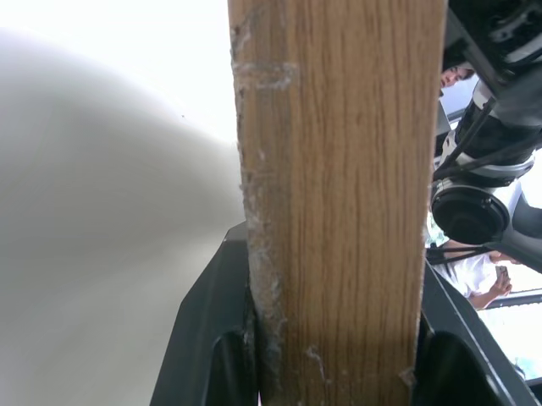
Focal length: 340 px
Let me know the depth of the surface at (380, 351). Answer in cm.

6.0

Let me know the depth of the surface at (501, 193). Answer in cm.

30.1

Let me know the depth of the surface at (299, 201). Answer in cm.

5.9

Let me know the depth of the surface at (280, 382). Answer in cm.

6.3

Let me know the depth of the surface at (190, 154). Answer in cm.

22.1

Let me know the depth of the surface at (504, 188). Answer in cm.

30.0

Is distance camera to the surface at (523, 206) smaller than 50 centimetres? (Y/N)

Y.

